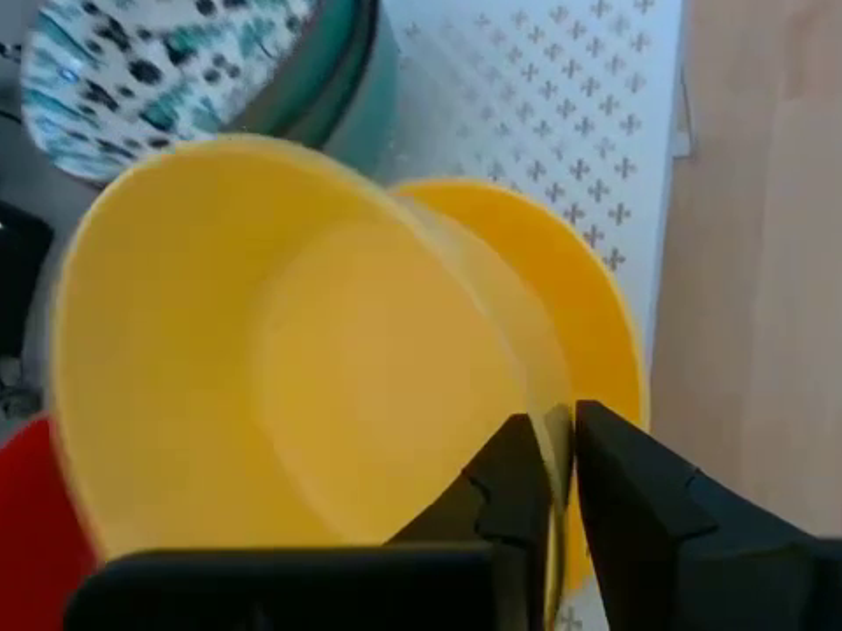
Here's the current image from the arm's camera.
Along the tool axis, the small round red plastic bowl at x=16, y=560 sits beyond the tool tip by 5.5 centimeters.
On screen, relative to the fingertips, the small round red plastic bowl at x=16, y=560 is lower.
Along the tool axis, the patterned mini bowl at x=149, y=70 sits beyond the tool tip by 13.2 centimeters.
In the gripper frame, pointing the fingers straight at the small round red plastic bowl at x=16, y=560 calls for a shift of 17.6 centimeters to the left and 8.6 centimeters down.
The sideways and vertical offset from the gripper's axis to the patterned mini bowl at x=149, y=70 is 14.2 centimeters to the left and 7.2 centimeters up.
